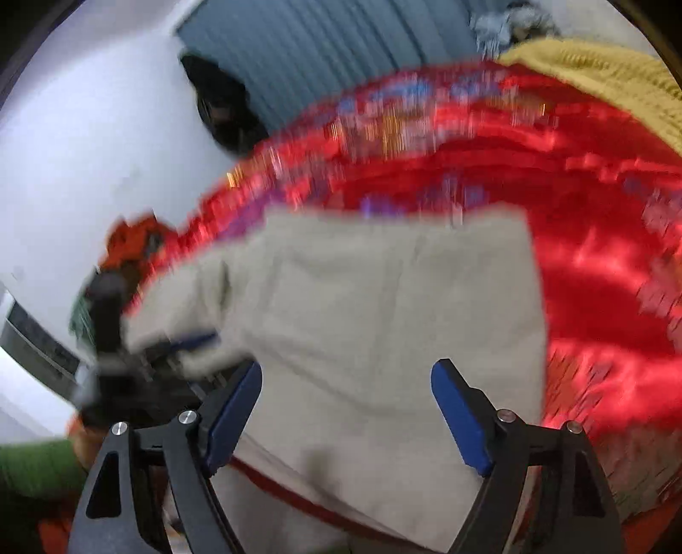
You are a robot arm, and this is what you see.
Which is closer to where the photo was taken from, the spot at [444, 406] or the spot at [280, 117]? the spot at [444, 406]
Along the viewing direction, how far away is the spot at [229, 163], in m? 2.41 meters
Between the spot at [137, 178] and the spot at [470, 449], which is at greater depth? the spot at [137, 178]
